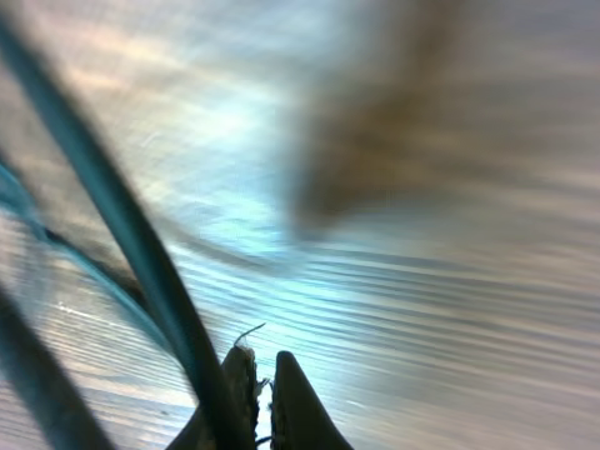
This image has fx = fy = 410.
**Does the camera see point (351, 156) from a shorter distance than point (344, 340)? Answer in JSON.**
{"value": true}

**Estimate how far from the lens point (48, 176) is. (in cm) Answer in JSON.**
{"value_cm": 11.3}

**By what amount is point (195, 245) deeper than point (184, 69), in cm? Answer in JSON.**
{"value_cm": 2.7}

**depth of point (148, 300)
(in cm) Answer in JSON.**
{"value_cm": 13.4}

